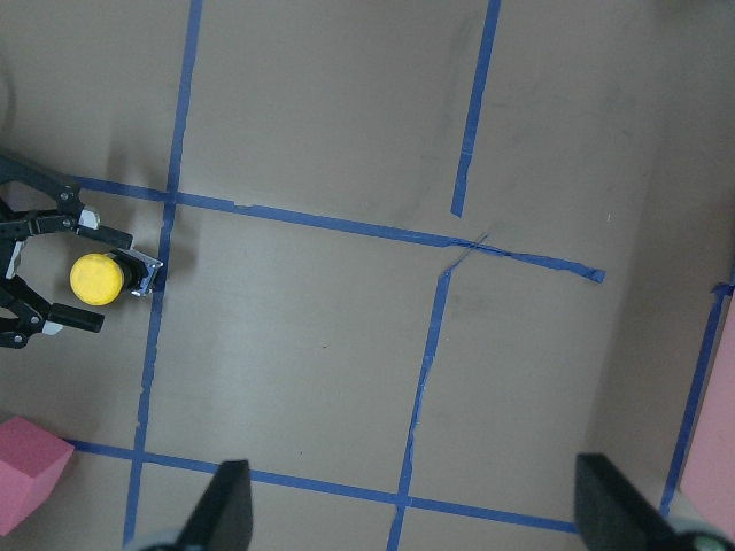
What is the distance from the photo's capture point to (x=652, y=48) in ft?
1.434

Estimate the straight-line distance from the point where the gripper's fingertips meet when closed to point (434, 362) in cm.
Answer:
31.3

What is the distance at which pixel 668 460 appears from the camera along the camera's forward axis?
1.565 ft

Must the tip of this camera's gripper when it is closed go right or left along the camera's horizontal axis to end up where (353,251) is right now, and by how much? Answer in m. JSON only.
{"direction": "left", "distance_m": 0.026}

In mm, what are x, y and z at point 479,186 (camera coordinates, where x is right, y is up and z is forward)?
(94, 77, 452)

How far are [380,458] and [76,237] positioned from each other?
1.087ft

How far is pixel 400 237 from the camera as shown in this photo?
0.458m

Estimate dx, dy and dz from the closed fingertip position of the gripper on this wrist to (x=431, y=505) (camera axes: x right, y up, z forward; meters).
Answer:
(0.044, -0.150, 0.324)

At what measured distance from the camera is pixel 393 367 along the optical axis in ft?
1.544

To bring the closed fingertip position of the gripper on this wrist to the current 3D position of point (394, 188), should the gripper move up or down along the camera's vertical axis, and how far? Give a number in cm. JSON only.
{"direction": "up", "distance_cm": 13.3}

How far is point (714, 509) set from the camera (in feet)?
1.390

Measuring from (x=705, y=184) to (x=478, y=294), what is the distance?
0.696 ft

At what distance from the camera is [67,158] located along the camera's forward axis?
454 mm

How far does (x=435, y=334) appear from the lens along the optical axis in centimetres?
46.7

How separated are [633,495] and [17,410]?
20.77 inches

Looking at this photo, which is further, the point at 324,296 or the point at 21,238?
the point at 324,296

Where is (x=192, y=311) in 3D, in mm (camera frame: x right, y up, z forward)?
(-155, -30, 467)

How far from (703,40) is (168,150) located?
0.454 metres

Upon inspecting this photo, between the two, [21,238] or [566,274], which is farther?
[566,274]

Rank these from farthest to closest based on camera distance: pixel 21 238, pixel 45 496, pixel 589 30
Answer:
pixel 45 496 → pixel 589 30 → pixel 21 238

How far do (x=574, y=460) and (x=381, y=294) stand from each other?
0.230 meters

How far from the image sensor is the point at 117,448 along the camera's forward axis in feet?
1.585

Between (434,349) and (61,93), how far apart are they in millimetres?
386

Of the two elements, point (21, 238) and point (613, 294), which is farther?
point (613, 294)

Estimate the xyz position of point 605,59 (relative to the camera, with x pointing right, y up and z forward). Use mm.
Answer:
(195, 180, 439)

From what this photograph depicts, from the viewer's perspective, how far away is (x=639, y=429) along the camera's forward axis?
18.67 inches

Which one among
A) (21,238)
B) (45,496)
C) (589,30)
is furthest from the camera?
(45,496)
